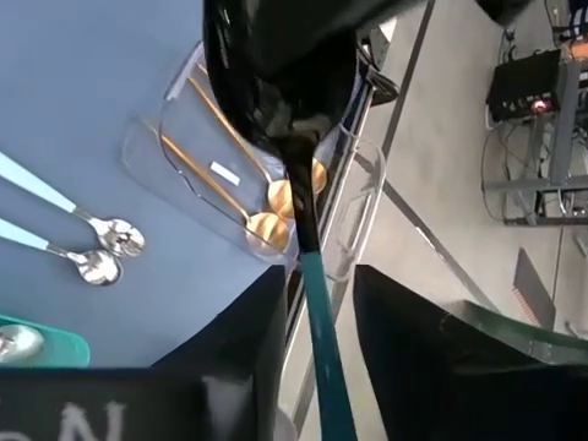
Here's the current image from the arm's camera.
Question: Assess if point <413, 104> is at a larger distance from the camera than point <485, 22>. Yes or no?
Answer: No

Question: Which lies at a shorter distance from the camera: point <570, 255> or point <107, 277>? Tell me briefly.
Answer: Should be point <107, 277>.

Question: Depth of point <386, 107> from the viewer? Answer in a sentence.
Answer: Its depth is about 2.21 meters.

